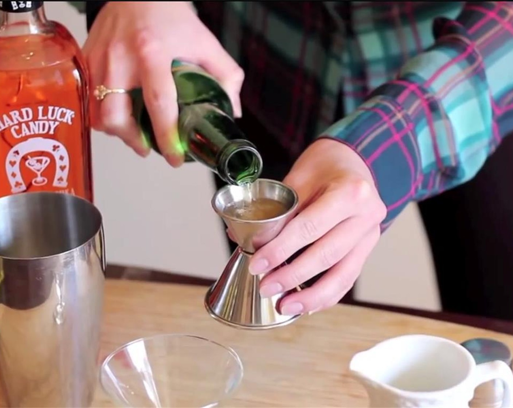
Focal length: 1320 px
Prompt: How far from the camera would you say the ring with gemstone located at (106, 91) is? Use centimetres. A rough figure will do.
Response: 73 cm.

Prompt: Can you tell how far the stainless steel jigger located at (236, 274) is from the camera? Use centimetres. A rough figure will do.
Response: 63 cm.

Prompt: Please estimate how far the stainless steel jigger located at (236, 274) lies from the green glass bottle located at (205, 126). Use centimetres. A rough figure will do.
Response: 9 cm.

Prompt: Need depth of the green glass bottle located at (205, 126) from the camera. Use centimetres. A rough figure will do.
Response: 68 cm.

Prompt: Checking: how far is the point at (181, 84) from my camera right now? Use centimetres. A rough figure will do.
Response: 73 cm.

